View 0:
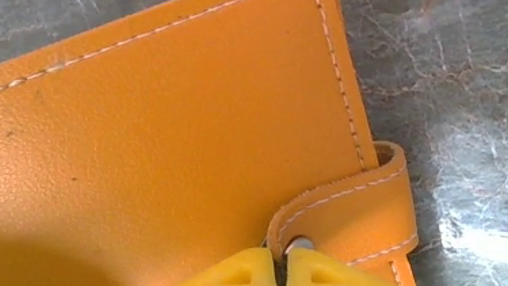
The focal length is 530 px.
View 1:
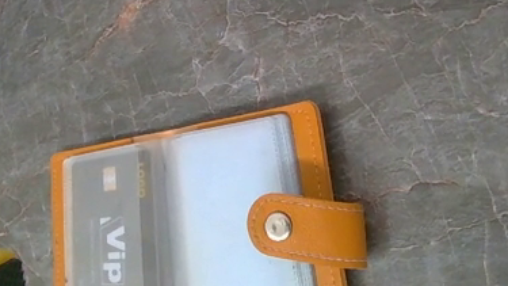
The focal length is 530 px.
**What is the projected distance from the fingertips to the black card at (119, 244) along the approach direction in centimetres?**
11.3 centimeters.

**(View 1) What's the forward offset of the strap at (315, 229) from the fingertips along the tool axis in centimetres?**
7.1 centimeters.

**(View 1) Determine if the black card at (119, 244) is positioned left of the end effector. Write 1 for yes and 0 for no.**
1

